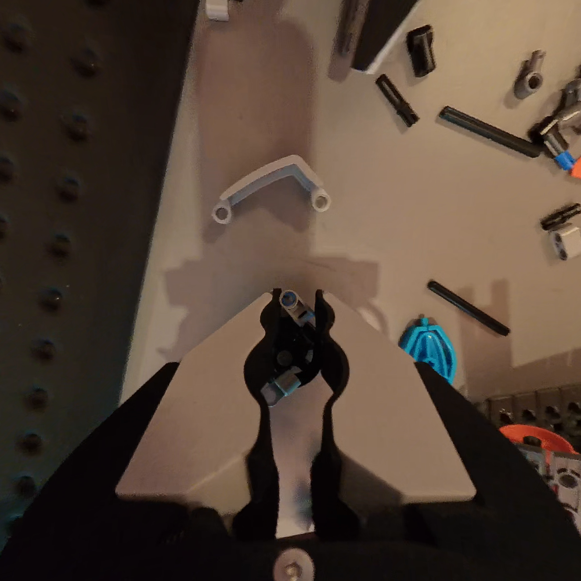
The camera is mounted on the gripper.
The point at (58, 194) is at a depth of 13.9 centimeters.
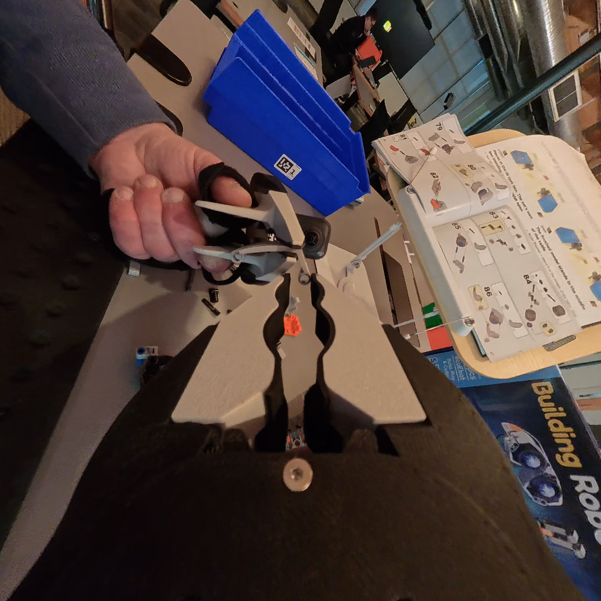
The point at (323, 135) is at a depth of 56.5 centimeters.
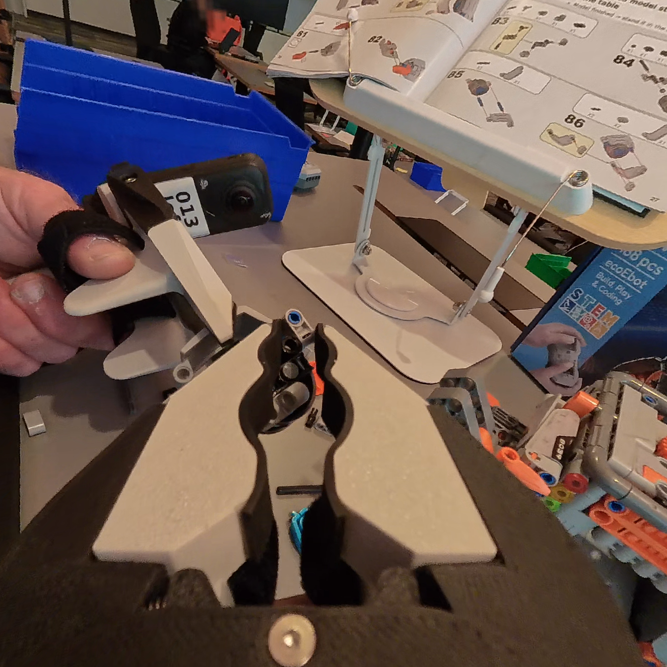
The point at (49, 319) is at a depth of 18.2 centimeters.
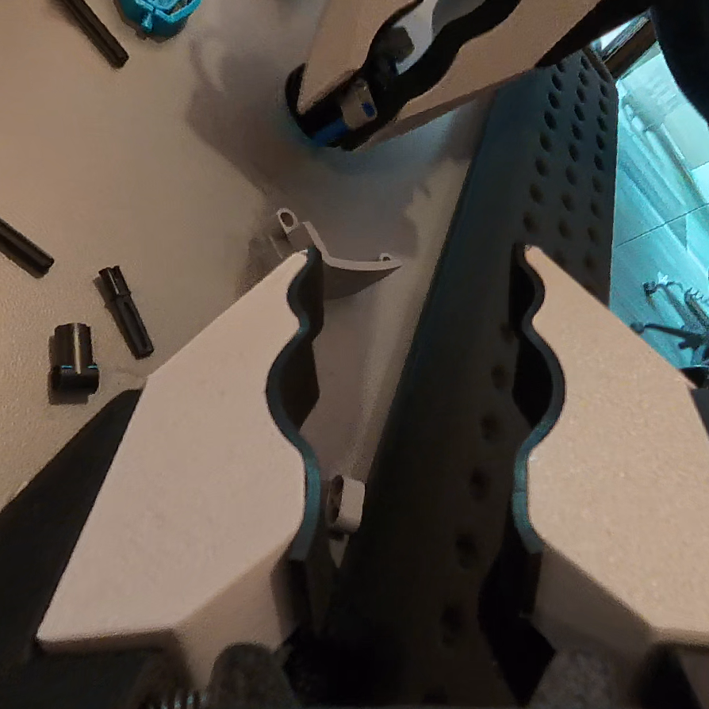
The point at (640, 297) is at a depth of 297.8 centimeters.
